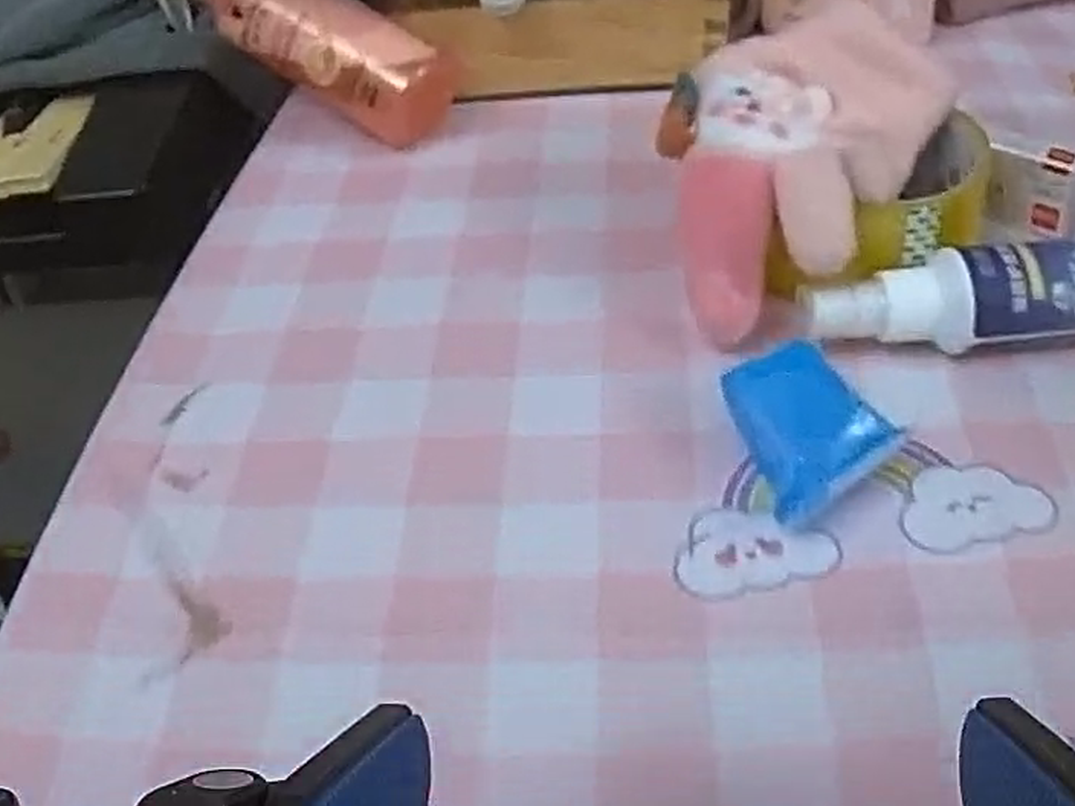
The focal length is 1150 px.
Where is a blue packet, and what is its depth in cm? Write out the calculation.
Position in the image: (810, 434)
Opposite edges: (733, 365), (854, 492)
Size in pixels = √((854 − 733)² + (492 − 365)²) = 175 px
Real size ≈ 4.8 cm
Distance from the camera = focal length × real size / size in pixels = 1150 × 4.8 / 175 = 31.5 cm
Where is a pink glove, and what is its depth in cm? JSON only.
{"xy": [817, 128], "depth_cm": 35.7}
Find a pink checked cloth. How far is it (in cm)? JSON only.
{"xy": [451, 464], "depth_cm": 30.8}
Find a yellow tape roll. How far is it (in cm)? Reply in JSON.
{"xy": [939, 197], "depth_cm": 34.2}
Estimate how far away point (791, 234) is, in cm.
32.0
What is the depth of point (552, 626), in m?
0.268
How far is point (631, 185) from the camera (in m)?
0.417
